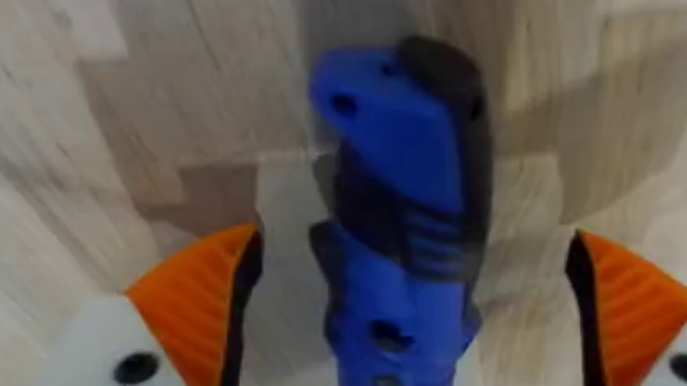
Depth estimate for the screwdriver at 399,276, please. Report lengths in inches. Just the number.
6.5
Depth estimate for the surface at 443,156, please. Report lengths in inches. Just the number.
6.7
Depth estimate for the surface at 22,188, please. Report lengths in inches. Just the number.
7.6
